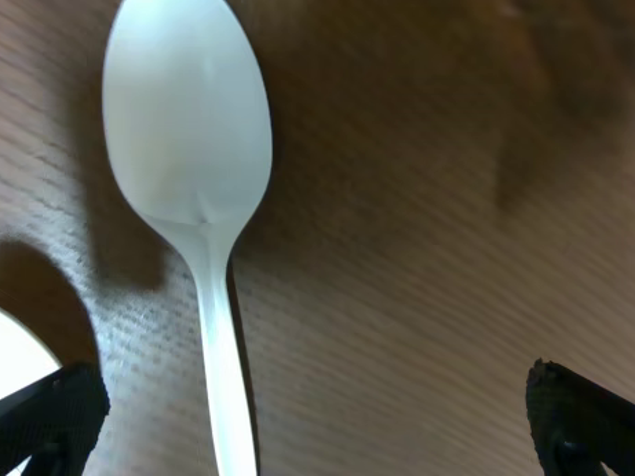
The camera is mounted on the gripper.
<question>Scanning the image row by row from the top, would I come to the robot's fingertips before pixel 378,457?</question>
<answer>Yes.</answer>
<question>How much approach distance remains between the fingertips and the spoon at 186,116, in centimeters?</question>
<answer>I'd say 3.3 centimeters.</answer>
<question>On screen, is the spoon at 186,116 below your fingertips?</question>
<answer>No.</answer>
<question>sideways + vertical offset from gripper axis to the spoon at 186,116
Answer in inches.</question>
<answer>Shift 1.1 inches to the left and 2.0 inches up.</answer>
